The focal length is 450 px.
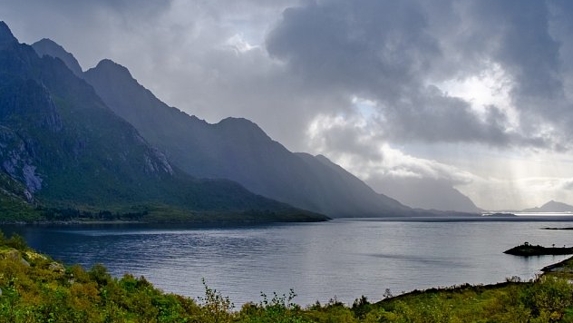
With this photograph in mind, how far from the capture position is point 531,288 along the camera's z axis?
42.7 metres

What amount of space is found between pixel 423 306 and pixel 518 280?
64.3 meters

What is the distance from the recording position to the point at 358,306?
197ft

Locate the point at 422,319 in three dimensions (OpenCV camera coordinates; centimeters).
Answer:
(601, 705, 2084)

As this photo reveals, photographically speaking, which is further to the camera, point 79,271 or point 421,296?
point 421,296

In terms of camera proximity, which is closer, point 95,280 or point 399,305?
point 399,305

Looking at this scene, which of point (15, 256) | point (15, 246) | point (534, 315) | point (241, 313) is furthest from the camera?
point (15, 246)

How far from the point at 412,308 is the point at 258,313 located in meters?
8.51

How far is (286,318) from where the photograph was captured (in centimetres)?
1644

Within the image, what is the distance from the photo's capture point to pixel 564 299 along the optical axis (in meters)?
39.7

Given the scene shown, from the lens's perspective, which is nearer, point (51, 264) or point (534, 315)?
point (534, 315)

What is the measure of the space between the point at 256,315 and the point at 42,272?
110ft

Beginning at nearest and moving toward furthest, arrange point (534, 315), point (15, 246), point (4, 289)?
point (4, 289)
point (534, 315)
point (15, 246)

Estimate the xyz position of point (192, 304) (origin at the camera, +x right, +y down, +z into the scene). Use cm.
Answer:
(-947, 1423, 4507)

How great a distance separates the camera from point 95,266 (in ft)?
176

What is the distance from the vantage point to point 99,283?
48.4 meters

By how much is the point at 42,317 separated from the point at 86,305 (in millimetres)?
16417

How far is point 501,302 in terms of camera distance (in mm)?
48484

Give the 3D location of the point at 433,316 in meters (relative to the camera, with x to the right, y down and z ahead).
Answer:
(6.35, 6.74, 20.40)

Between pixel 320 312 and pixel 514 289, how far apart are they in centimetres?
2111

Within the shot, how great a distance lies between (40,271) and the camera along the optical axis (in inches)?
1738

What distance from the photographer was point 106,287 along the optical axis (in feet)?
146

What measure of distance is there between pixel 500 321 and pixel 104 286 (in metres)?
36.5
